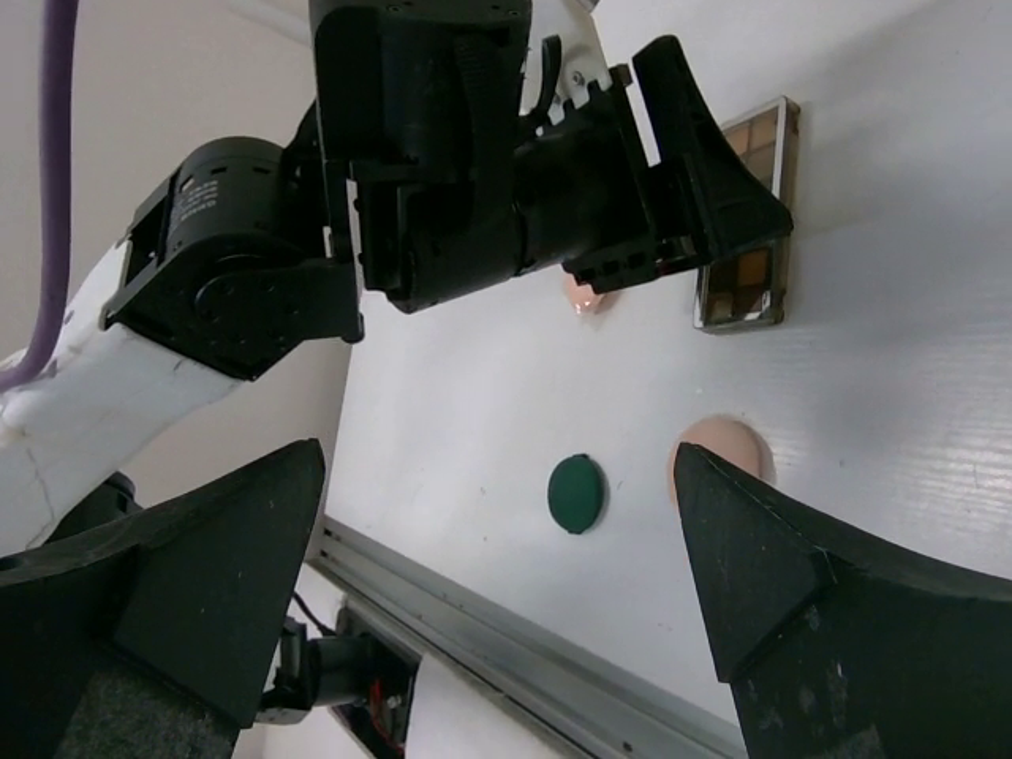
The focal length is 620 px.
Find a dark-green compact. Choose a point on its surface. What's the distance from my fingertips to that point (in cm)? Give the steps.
Where the fingertips would meet: pixel (495, 455), depth ≈ 14.9 cm
Dark-green compact: pixel (576, 492), depth ≈ 42.6 cm
Ahead = object depth − fingertip depth = 42.6 − 14.9 = 27.7 cm
Right of the fingertips ≈ 4.4 cm
Down from the fingertips ≈ 6.1 cm
Distance = √(ahead² + right² + down²) = √(27.7² + 4.4² + 6.1²) = 28.7 cm
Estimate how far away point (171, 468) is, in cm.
79.7
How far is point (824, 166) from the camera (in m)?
0.322
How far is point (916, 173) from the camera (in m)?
0.283
